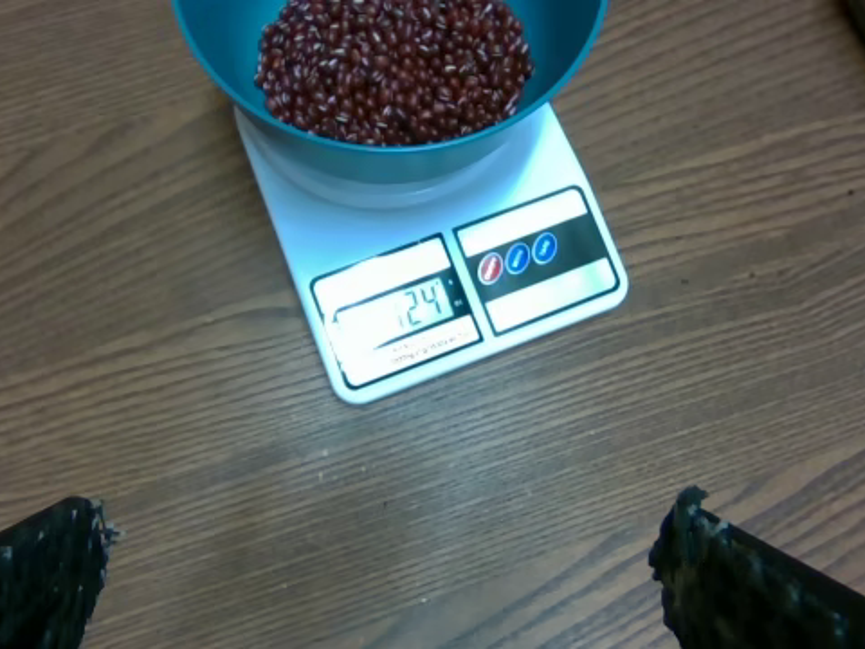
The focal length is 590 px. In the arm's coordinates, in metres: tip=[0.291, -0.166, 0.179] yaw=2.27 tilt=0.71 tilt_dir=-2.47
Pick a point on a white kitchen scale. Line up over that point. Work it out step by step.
White kitchen scale: pixel (449, 267)
Going straight down, the gripper lands at: (378, 497)
Gap right in the picture ≈ 0.033 m
Gap up in the picture ≈ 0.106 m
Picture right, in the arm's axes = (cos(yaw), sin(yaw)) = (cos(2.27), sin(2.27)) = (-0.644, 0.765)
Picture up, in the arm's axes = (-sin(yaw), cos(yaw)) = (-0.765, -0.644)
Move = gap right · picture right + gap up · picture up = 0.033 · (-0.644, 0.765) + 0.106 · (-0.765, -0.644) = (-0.102, -0.043) m
New position = tip + move = (0.291, -0.166) + (-0.102, -0.043) = (0.189, -0.209) m
Length of the move = √((-0.102)² + (-0.043)²) = 0.111 m
Lined up already (within 0.02 m)? 0.111 ≥ 0.02, so no
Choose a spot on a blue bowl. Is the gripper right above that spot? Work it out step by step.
Blue bowl: pixel (357, 164)
Going straight down, the gripper lands at: (378, 497)
Gap right in the picture ≈ -0.010 m
Gap up in the picture ≈ 0.125 m
Picture right, in the arm's axes = (cos(yaw), sin(yaw)) = (cos(2.27), sin(2.27)) = (-0.644, 0.765)
Picture up, in the arm's axes = (-sin(yaw), cos(yaw)) = (-0.765, -0.644)
Move = gap right · picture right + gap up · picture up = -0.010 · (-0.644, 0.765) + 0.125 · (-0.765, -0.644) = (-0.089, -0.088) m
New position = tip + move = (0.291, -0.166) + (-0.089, -0.088) = (0.202, -0.254) m
Length of the move = √((-0.089)² + (-0.088)²) = 0.125 m
Lined up (within 0.02 m)? 0.125 ≥ 0.02, so no
